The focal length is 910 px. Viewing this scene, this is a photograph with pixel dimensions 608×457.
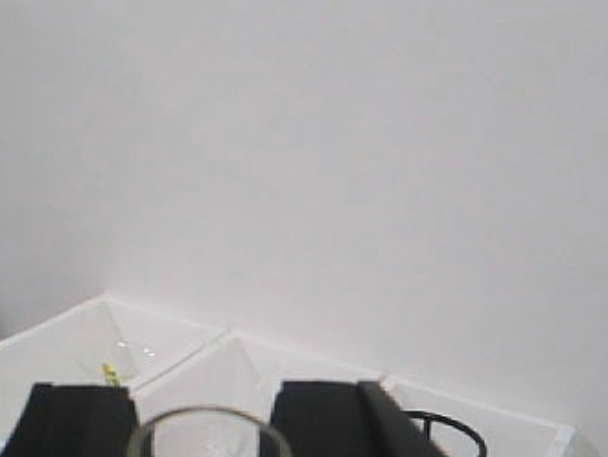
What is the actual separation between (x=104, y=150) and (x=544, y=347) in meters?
0.450

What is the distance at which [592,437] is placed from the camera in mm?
758

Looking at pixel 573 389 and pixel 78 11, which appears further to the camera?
pixel 78 11

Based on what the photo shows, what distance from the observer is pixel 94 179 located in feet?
3.013

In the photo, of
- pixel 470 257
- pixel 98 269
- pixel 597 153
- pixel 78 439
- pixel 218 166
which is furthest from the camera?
pixel 98 269

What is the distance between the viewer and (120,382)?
2.986ft

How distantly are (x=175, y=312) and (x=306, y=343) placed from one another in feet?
0.473

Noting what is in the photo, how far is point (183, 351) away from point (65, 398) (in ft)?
2.405

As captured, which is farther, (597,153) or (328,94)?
(328,94)

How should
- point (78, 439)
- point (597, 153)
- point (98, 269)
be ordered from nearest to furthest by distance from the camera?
point (78, 439) → point (597, 153) → point (98, 269)

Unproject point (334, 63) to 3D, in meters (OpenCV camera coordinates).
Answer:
(0.025, -0.141, 0.781)

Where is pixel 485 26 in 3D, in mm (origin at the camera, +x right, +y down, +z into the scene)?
(138, -156, 724)

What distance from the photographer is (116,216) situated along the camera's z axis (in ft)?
3.004

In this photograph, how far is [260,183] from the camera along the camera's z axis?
836 millimetres

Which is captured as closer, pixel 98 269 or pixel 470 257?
pixel 470 257

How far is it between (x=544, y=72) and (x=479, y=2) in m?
0.073

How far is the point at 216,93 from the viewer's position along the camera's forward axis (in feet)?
2.740

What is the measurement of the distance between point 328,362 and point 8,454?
0.753 metres

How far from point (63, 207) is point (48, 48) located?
16.6cm

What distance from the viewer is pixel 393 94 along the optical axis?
0.766 metres

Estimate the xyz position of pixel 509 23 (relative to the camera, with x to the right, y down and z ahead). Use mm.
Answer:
(154, -157, 716)

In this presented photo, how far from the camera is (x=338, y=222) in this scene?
811 mm

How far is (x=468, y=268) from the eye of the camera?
30.32 inches
